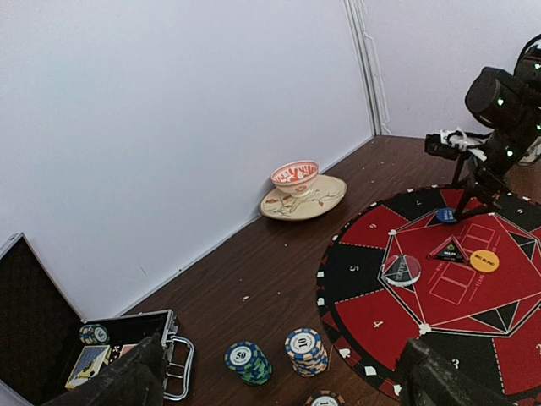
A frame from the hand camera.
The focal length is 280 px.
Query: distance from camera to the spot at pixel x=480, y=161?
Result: Its depth is about 327mm.
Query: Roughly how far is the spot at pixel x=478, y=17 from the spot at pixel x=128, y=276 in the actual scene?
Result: They're about 1073mm apart.
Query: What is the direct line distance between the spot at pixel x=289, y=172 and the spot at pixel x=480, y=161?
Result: Looks like 458mm.
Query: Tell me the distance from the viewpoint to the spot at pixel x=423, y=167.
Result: Around 651mm.
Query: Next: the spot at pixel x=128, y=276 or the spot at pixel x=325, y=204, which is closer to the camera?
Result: That's the spot at pixel x=128, y=276.
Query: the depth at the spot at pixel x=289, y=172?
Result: About 705mm from the camera.
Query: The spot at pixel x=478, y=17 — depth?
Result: It's about 520mm away.
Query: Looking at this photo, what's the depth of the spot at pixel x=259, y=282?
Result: About 469mm from the camera.
